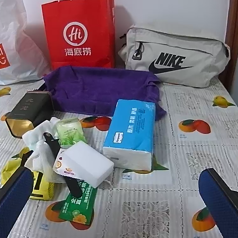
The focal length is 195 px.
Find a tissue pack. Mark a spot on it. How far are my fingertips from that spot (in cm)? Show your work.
Where the fingertips would meet: pixel (118, 166), depth ≈ 12.9 cm
Tissue pack: pixel (133, 135), depth ≈ 35.4 cm
Forward = object depth - fingertip depth = 35.4 - 12.9 = 22.5 cm
Right of the fingertips ≈ 3.0 cm
Down from the fingertips ≈ 0.5 cm
Distance = √(forward² + right² + down²) = √(22.5² + 3.0² + 0.5²) = 22.7 cm
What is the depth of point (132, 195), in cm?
31.5
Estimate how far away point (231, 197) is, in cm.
7.3
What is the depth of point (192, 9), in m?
0.65
